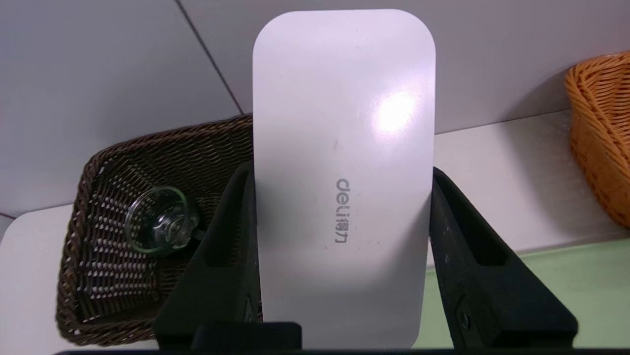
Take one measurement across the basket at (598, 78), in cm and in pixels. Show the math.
Real size ≈ 14.7 cm
Edge pixels: (597, 57), (597, 200)
Size in the image = 200 - 57 = 143 px
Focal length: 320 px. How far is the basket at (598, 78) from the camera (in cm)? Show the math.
Depth = focal length * real size / size in the image = 320 * 14.7 / 143 = 32.9 cm
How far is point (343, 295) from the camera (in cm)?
11.9
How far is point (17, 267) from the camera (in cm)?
42.3
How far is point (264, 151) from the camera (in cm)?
11.1
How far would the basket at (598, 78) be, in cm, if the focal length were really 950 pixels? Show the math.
Depth = focal length * real size / size in the image = 950 * 14.7 / 143 = 97.7 cm
